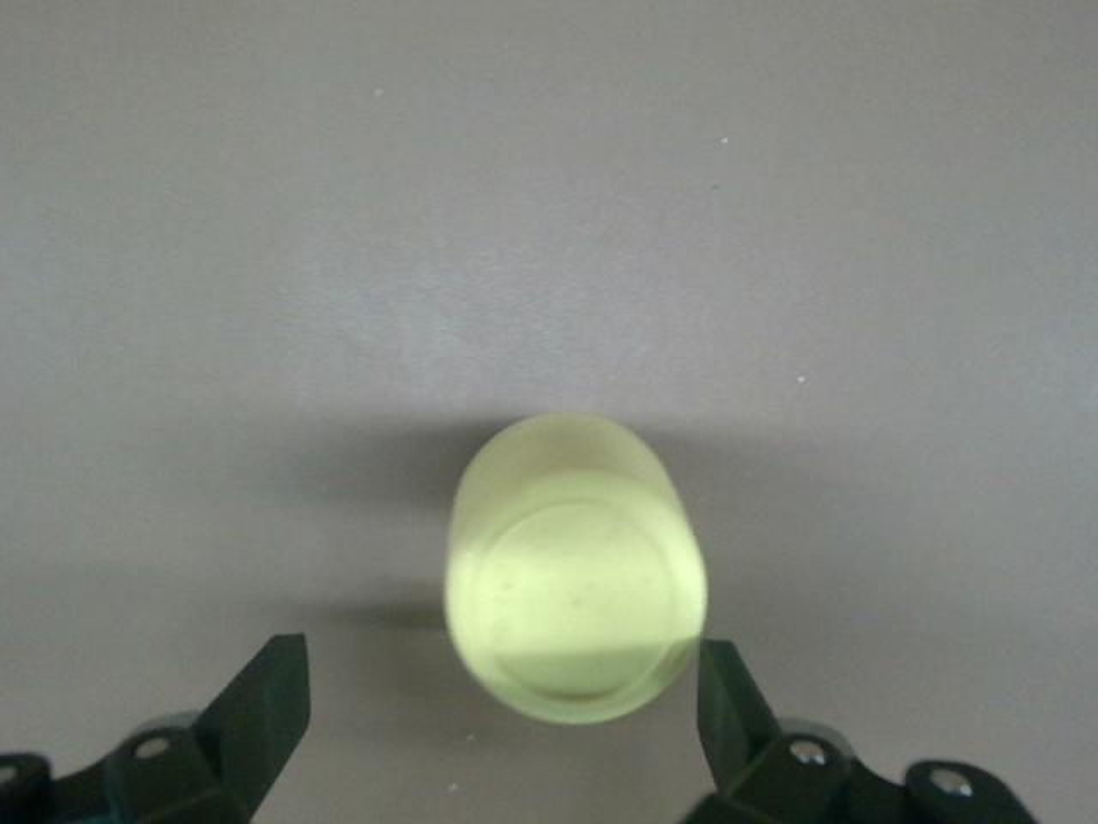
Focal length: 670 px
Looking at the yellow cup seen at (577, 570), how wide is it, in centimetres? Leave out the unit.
5.6
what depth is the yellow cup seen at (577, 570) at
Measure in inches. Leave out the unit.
5.5
